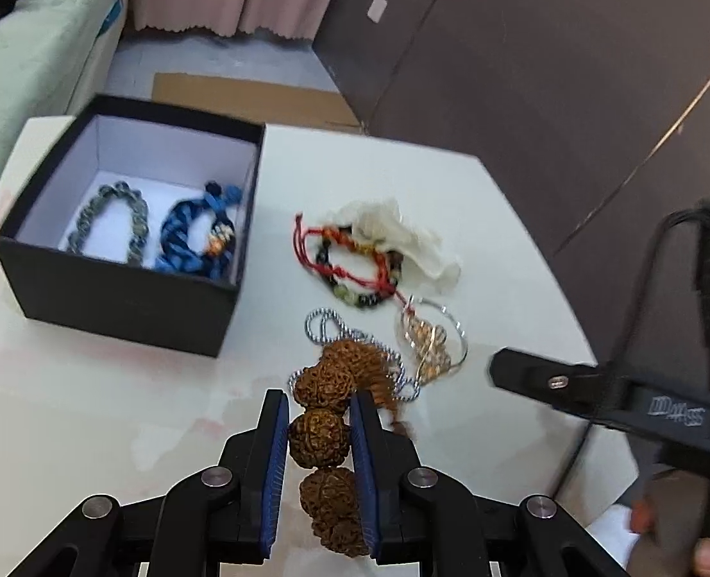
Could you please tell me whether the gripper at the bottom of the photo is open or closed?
Mostly closed, around brown beads
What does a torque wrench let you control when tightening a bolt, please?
The amount of torque applied
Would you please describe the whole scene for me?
A white table holds an open black box with a pale interior and some beaded and braided jewellery. Next to the box are more pieces of jewellery, including red cord, a silver-coloured chain and brown textured beads near a black gripper. Part of another black gripper is at the right, with a dark wall, a pink curtain and pale green fabric in the background.
Check which of the point at column 612, row 432 and the point at column 520, row 117 is farther from the camera.
the point at column 520, row 117
distance camera the white round table at column 68, row 430
No need to be exact.
roughly 13 cm
How far is the point at column 469, row 273 from me, looking through this camera? No need to be exact.
roughly 29 cm
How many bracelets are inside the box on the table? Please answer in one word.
Two
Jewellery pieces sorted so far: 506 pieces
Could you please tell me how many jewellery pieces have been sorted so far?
So far, 506 pieces have been sorted.
